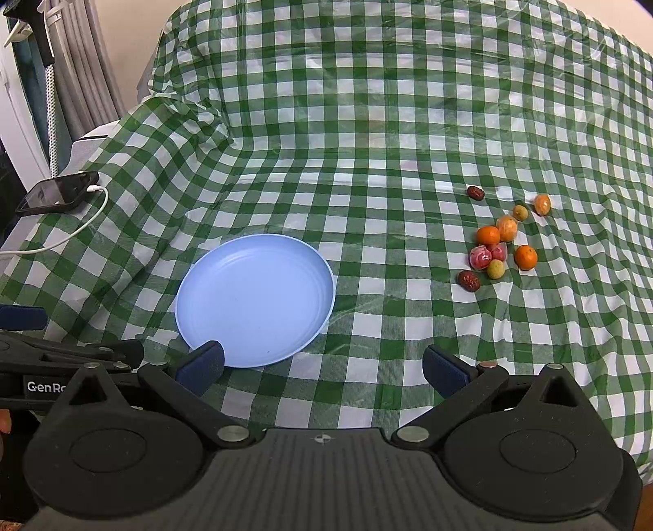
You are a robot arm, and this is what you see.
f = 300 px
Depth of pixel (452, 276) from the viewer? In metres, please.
0.391 m
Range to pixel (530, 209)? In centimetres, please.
47.2 cm
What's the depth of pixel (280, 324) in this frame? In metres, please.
0.364 m
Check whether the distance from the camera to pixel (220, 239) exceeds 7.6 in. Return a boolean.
True
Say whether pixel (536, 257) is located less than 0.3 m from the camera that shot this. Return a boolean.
False
